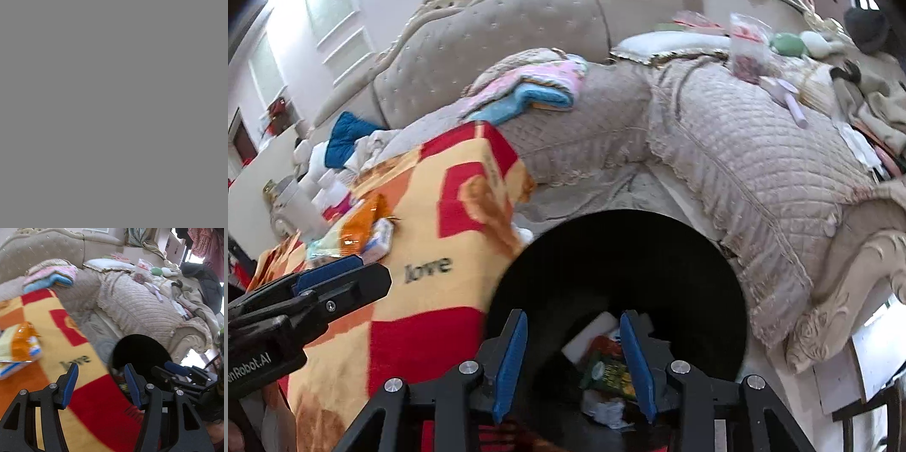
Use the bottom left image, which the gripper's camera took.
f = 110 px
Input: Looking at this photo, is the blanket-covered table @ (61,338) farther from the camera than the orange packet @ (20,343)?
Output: yes
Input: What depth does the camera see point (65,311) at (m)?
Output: That's 0.298 m.
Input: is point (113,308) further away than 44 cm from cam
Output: yes
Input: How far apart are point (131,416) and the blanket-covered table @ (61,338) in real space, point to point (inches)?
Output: That's roughly 8.5 in.
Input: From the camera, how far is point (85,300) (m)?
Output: I'd estimate 1.018 m.
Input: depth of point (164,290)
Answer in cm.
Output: Its depth is about 85.8 cm.
